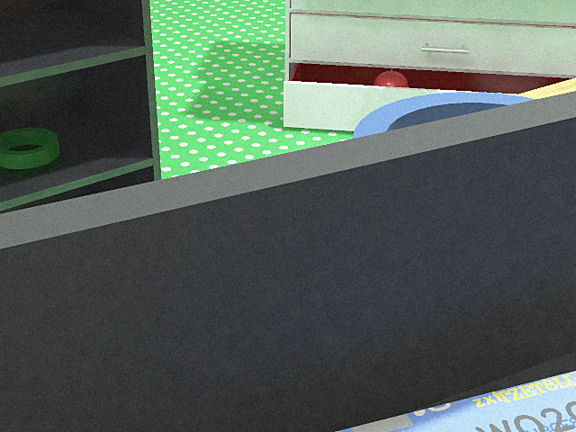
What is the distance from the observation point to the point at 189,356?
0.183 m

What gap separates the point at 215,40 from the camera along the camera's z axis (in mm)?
2572

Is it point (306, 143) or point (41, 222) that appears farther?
point (306, 143)

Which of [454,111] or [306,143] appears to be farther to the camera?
[306,143]

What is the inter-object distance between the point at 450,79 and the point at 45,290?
2.067 meters

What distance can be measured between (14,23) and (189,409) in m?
1.368

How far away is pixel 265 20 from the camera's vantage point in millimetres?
2745

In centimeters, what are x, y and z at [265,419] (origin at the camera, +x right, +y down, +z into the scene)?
(-0.5, 4.6, 20.2)

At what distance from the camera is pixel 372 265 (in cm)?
19.6

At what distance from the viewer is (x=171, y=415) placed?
7.41 inches

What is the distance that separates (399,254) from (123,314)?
6.3 cm

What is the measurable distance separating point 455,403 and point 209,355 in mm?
56

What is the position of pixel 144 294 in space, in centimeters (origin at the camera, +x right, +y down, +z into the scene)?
(-2.7, 1.5, 17.1)

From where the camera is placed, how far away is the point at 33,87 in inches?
60.52

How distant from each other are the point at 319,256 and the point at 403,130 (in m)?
0.034

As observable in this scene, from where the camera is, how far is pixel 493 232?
0.210m

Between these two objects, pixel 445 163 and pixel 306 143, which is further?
pixel 306 143

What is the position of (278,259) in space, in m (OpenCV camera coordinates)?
(-0.002, 0.009, 0.183)

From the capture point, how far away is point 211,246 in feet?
0.570

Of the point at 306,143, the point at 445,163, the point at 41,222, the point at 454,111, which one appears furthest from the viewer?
the point at 306,143

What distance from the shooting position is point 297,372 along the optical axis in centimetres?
20.0

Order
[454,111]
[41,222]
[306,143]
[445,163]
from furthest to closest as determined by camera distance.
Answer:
1. [306,143]
2. [454,111]
3. [445,163]
4. [41,222]

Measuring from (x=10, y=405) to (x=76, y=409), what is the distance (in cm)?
1.3
